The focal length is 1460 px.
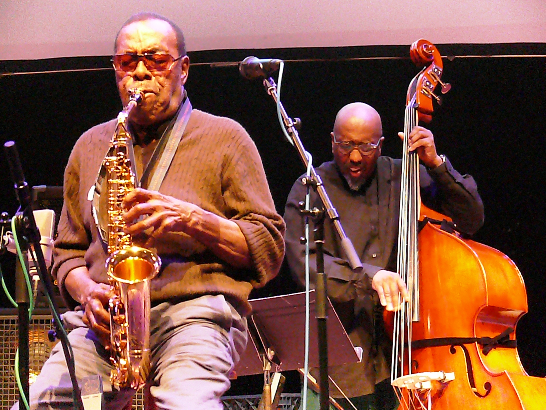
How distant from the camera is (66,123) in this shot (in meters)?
9.08

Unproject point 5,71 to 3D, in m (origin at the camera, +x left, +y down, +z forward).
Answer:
(1.55, -0.77, 8.47)

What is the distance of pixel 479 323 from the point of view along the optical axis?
19.5ft

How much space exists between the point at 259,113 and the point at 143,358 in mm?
4874

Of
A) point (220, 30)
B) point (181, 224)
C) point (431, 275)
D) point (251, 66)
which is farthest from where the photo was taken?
point (220, 30)

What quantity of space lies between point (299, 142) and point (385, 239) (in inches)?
75.5

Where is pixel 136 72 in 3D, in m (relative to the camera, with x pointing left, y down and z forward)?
(0.44, -0.42, 4.69)

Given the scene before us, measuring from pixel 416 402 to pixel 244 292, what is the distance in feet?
4.58

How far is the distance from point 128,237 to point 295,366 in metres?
2.01

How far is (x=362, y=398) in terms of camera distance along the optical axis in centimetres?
668

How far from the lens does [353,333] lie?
6660 mm

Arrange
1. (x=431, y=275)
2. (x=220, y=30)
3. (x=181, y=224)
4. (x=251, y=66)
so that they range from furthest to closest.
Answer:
(x=220, y=30) > (x=431, y=275) > (x=251, y=66) > (x=181, y=224)

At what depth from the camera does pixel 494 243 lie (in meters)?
8.78

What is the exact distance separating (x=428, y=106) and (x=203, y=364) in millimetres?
3088

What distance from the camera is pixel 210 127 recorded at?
4.90 metres

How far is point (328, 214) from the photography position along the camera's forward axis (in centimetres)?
493

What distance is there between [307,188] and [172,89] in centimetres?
61

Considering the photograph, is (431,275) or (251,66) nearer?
(251,66)

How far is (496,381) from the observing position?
5508 millimetres

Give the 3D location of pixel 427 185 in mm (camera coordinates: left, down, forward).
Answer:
(-754, -93, 7141)

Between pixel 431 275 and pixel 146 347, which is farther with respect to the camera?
pixel 431 275

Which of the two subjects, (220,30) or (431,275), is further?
(220,30)

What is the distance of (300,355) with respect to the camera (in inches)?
241
